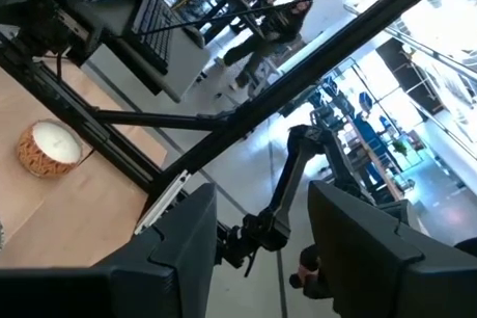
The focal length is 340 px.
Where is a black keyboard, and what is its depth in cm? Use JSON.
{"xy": [153, 18], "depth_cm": 107.4}
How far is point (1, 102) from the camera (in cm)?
37.5
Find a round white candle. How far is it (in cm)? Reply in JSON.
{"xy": [56, 141], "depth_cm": 36.1}
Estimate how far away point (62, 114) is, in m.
0.634
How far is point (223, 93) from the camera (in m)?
3.824
